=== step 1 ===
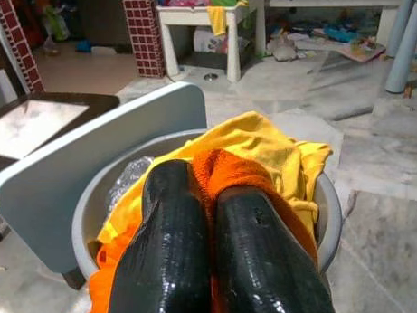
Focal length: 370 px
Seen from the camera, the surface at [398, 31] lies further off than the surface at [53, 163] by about 137 centimeters.
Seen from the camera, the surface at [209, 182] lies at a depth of 8 centimeters.
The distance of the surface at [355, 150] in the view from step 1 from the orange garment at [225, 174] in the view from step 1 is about 140 centimeters.
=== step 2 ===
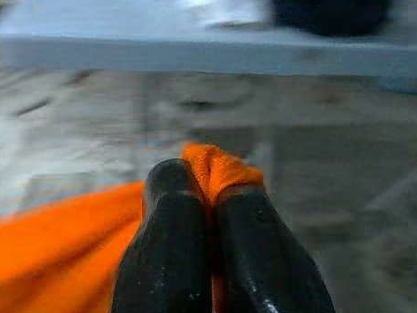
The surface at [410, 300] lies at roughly 98 centimeters from the camera.
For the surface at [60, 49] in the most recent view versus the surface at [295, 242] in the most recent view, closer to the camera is the surface at [295, 242] in the most recent view.
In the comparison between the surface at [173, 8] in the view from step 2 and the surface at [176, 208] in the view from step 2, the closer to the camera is the surface at [176, 208] in the view from step 2.
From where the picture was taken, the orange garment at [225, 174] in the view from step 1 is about 8 centimeters away.
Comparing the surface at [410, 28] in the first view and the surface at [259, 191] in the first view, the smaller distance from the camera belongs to the surface at [259, 191] in the first view.
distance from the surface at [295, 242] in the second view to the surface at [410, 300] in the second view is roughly 111 centimeters
